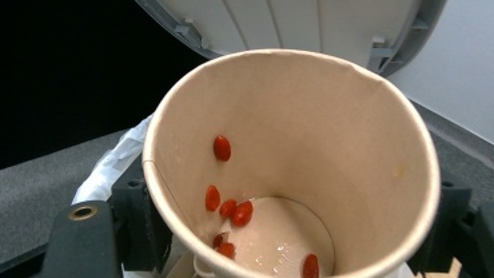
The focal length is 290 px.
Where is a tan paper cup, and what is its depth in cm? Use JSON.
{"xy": [323, 128], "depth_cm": 12.5}
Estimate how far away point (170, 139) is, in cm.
8.5
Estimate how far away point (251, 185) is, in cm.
16.5
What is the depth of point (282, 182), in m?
0.166
